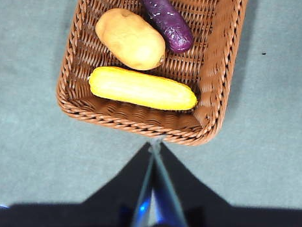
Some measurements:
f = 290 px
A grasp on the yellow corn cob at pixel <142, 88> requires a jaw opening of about 3.8 cm.
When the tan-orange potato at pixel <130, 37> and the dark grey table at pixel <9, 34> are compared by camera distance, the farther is the dark grey table.
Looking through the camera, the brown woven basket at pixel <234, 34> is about 32.5 cm away.
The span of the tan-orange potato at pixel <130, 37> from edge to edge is 5.3 cm.
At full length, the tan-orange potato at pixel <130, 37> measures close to 9.0 cm.
